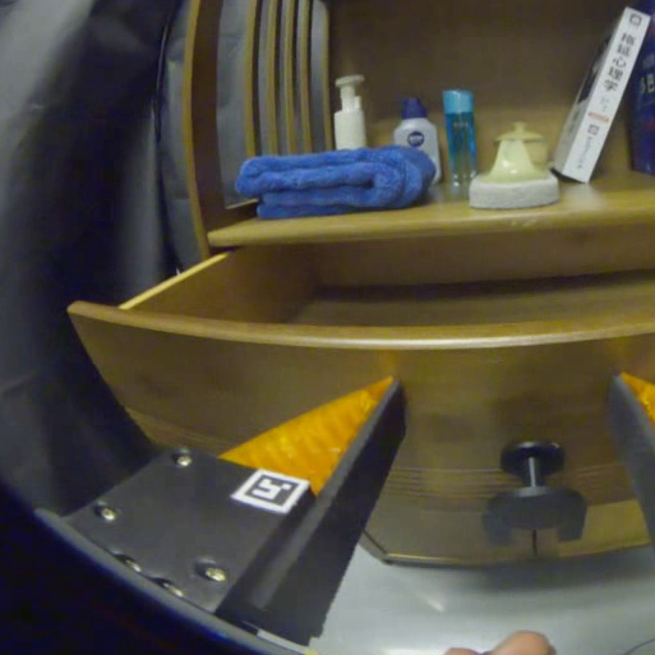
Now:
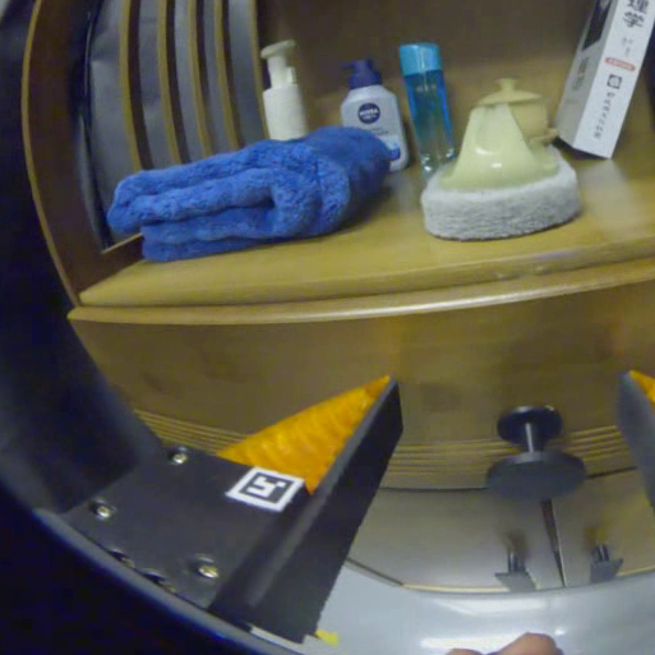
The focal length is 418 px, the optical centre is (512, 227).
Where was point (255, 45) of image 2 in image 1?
[327, 73]
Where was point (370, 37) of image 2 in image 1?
[419, 79]
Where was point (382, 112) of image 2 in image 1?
[425, 139]
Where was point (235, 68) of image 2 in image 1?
[312, 89]
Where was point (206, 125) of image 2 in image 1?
[293, 131]
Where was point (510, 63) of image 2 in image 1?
[523, 109]
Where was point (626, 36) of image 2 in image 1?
[604, 97]
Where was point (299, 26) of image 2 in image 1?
[361, 62]
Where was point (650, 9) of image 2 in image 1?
[623, 77]
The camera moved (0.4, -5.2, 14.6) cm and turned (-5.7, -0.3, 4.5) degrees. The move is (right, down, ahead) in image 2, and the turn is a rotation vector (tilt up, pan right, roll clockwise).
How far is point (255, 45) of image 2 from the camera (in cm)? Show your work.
Match in image 1: (327, 73)
Lens distortion: too large to triangulate
Depth: about 39.7 cm
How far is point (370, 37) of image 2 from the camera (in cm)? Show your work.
Match in image 1: (419, 79)
Lens distortion: too large to triangulate
Depth: about 43.3 cm
